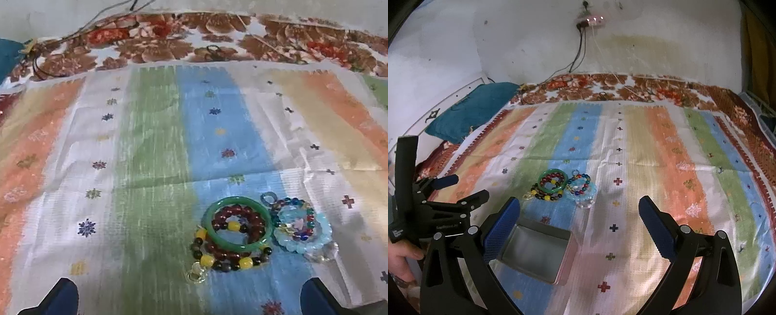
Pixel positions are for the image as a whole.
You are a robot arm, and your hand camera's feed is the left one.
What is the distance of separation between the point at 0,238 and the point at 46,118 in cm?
28.3

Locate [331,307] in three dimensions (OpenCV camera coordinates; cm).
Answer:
(4.9, 5.1, 7.8)

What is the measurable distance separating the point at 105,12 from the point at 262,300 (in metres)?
0.934

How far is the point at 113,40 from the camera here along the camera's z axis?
78.2cm

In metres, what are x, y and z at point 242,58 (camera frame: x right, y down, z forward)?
(0.131, -0.271, 0.705)

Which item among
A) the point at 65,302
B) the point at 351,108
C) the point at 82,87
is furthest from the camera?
the point at 82,87

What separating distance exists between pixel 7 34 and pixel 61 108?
618mm

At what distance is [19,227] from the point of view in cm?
28.9

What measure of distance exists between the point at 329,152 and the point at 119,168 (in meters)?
0.319

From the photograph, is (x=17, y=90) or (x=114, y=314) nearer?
(x=114, y=314)

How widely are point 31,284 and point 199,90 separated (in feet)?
1.472

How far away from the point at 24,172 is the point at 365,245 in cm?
48.6

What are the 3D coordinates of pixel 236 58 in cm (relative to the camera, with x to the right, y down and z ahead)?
(11.2, -27.0, 70.4)

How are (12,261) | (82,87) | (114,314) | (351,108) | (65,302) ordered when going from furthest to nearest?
(82,87) → (351,108) → (12,261) → (114,314) → (65,302)

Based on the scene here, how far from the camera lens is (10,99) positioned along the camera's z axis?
0.586m

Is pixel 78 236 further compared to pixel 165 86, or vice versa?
pixel 165 86

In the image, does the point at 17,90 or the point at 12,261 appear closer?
the point at 12,261

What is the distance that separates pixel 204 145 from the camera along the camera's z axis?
414 mm

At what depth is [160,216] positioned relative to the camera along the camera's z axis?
0.312 meters

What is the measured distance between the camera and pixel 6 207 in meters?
0.314

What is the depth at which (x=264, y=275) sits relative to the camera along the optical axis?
0.831 feet

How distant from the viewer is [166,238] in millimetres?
290

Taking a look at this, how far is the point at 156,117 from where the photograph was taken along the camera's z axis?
0.471 meters
